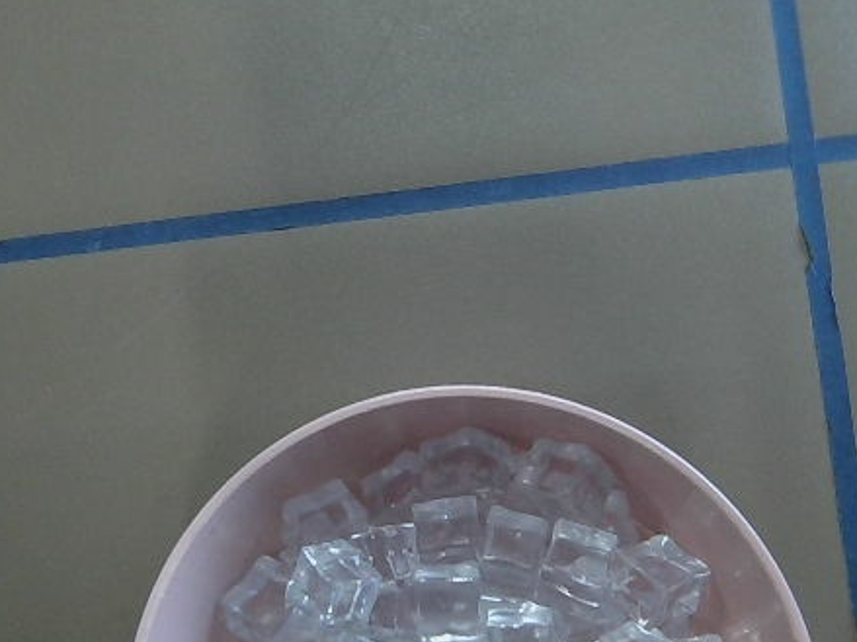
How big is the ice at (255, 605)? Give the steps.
Actual span ~ 3.0 cm
Edges: (234, 633), (286, 566)
Span in the image = sqrt((286 - 234)**2 + (633 - 566)**2) = 85 px
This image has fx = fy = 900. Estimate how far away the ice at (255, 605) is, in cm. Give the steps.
Depth = focal length * actual span / span in the image = 900 * 3.0 / 85 = 31.8 cm
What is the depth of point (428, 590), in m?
0.304
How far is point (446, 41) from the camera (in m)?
0.375
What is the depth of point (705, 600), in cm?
30.1
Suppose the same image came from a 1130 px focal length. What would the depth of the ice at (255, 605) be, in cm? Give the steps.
Depth = focal length * actual span / span in the image = 1130 * 3.0 / 85 = 39.9 cm
